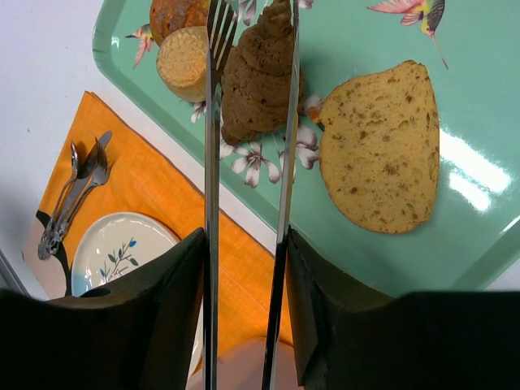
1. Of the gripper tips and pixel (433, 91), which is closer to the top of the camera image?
pixel (433, 91)
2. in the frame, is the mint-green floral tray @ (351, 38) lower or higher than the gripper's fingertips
higher
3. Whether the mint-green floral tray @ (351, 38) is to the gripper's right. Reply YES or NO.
YES
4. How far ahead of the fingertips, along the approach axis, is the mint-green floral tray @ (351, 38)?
0.167 m
